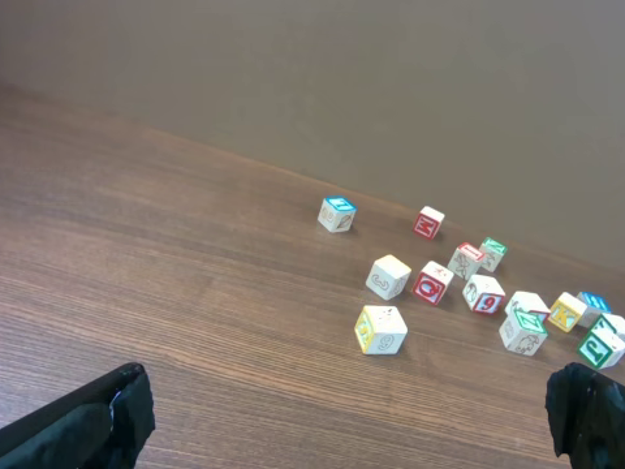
Sweeping sideways from the photo's centre, which direction gets you to the cream cube at (x=483, y=293) before you hit the edge, left or right? Right
Sliding the green-faced cube at (x=524, y=332) straight sideways out of the frame, which way is the shorter trip, right or left? Right
